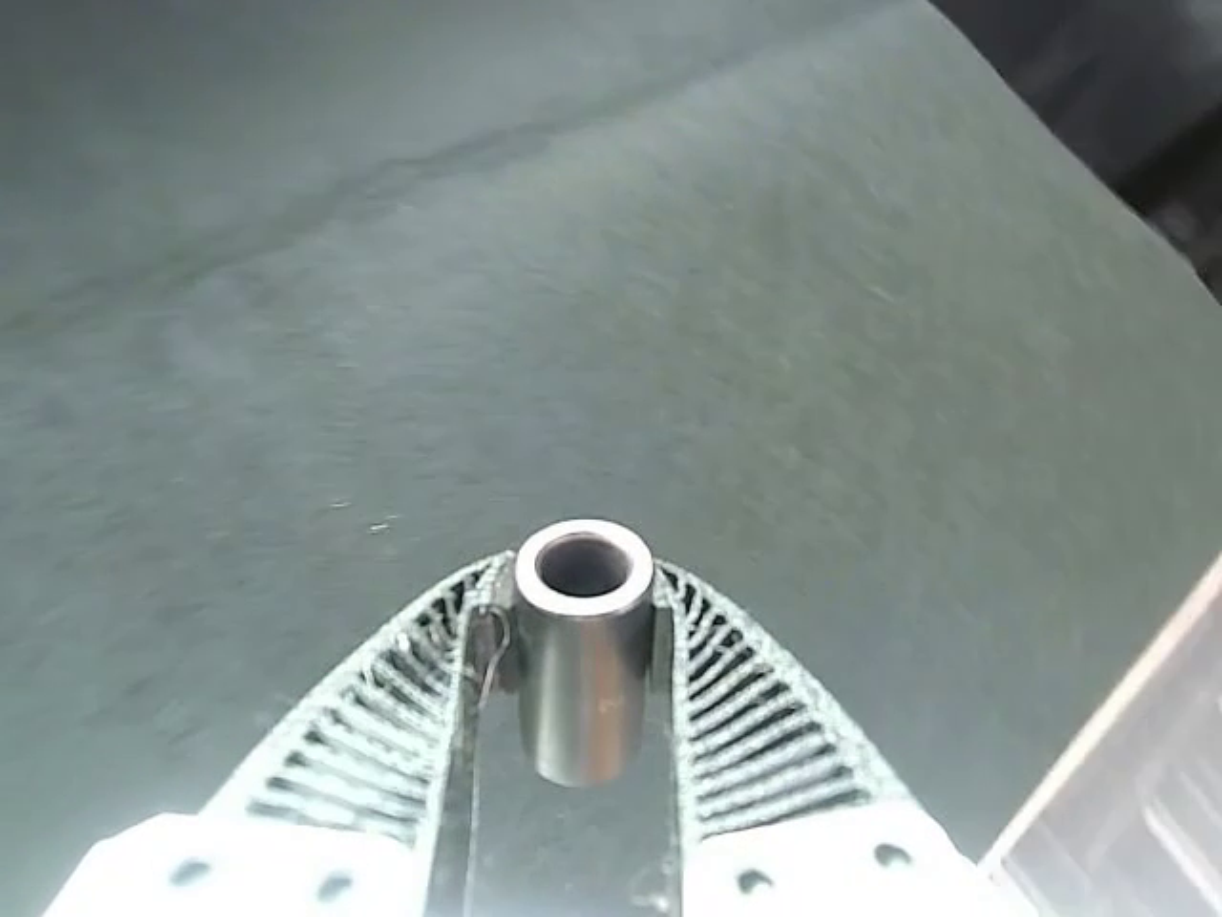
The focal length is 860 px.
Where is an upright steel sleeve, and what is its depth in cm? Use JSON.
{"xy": [583, 652], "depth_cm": 12.1}
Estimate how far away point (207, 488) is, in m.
0.249
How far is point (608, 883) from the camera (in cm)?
23.2
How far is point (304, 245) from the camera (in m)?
0.293
